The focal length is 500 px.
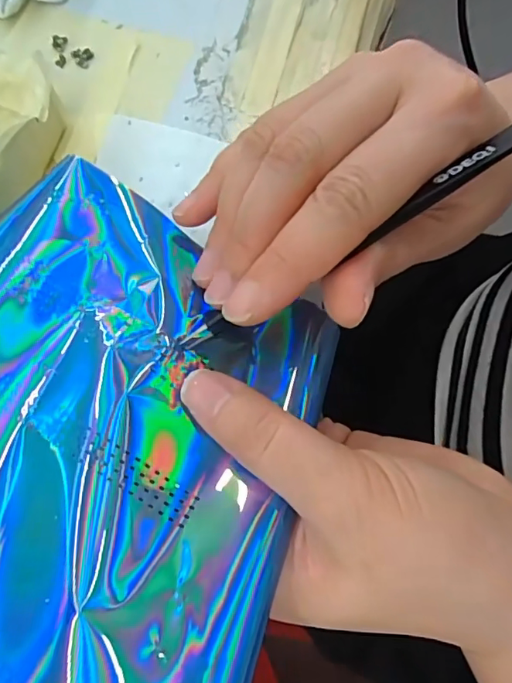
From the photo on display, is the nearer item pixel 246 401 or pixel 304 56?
pixel 246 401

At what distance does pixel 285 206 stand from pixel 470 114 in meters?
0.054

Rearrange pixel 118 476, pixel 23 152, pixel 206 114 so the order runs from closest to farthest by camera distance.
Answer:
pixel 118 476
pixel 23 152
pixel 206 114

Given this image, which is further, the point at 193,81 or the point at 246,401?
the point at 193,81

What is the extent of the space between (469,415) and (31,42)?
11.63 inches

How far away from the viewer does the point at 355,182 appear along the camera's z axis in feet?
0.441

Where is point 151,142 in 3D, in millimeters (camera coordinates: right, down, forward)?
(-49, -91, 227)

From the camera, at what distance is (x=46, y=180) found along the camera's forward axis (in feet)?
0.563

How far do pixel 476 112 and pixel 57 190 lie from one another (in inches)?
5.21

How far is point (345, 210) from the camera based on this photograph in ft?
0.441

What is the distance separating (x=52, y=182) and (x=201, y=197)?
5.3 cm

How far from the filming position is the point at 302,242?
0.136 m

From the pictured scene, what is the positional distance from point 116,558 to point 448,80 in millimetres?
158

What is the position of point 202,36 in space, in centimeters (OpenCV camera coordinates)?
(-2.8, -15.1, 24.8)

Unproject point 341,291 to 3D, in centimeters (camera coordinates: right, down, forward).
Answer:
(2.4, -1.4, 14.5)

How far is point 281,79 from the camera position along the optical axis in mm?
243

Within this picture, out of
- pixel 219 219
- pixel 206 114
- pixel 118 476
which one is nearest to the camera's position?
pixel 118 476

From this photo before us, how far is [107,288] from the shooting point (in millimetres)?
162

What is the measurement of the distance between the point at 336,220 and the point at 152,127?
0.445 ft

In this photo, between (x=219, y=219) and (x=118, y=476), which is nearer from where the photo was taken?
(x=118, y=476)

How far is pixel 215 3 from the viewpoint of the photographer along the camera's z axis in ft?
0.841

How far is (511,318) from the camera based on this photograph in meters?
0.278

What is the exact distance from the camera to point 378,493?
0.134 meters
